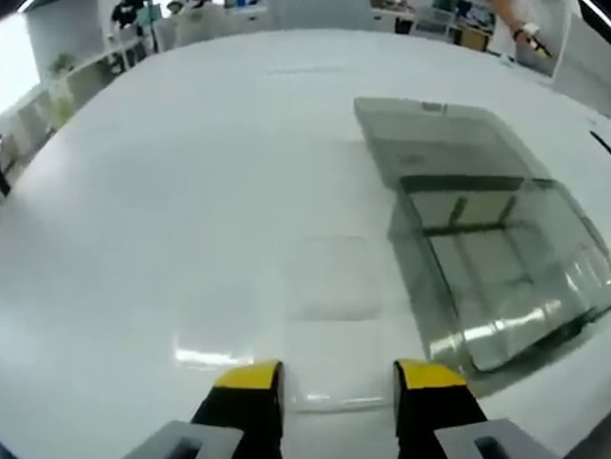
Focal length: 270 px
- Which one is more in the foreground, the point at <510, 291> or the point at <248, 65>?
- The point at <510, 291>
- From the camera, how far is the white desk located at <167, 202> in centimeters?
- 22.0 cm
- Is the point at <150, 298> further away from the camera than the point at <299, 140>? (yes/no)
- No
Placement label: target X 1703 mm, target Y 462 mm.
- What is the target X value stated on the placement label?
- The stated target X value is 1703 mm.
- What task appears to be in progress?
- The gripper appears to be positioned to grasp or release the small clear object on the table.
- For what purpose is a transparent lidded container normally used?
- It is normally used to store items while keeping them visible and protected.
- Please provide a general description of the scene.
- The view looks across a broad, glossy white tabletop from just behind two dark gripper fingers with yellow tips. A transparent container with its lid open rests on the right, and a small clear object lies between the fingers. In the background there appears to be a bright indoor workspace, with part of a person's arm visible at the upper right.
